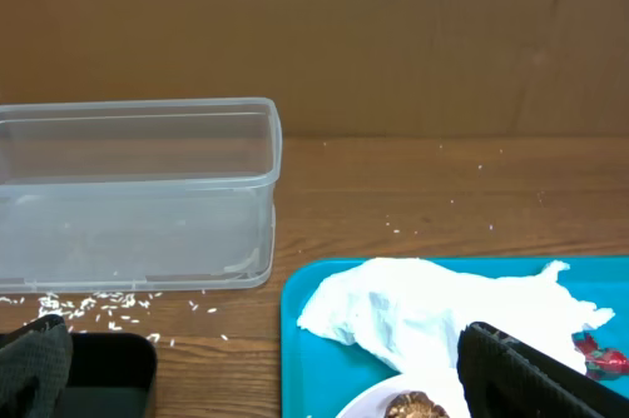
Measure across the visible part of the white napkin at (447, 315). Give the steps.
True span ~ 20.4 cm
Endpoints: (302, 313), (609, 319)
Span in the image = sqrt((609 - 302)**2 + (319 - 313)**2) = 307 px
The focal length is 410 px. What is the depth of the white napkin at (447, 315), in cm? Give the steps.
Distance = focal length * true span / span in the image = 410 * 20.4 / 307 = 27.2 cm
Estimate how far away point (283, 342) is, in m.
0.28
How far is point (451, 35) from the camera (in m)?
0.53
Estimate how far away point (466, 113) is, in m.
0.58
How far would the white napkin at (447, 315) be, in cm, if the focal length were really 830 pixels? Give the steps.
Distance = focal length * true span / span in the image = 830 * 20.4 / 307 = 55.2 cm
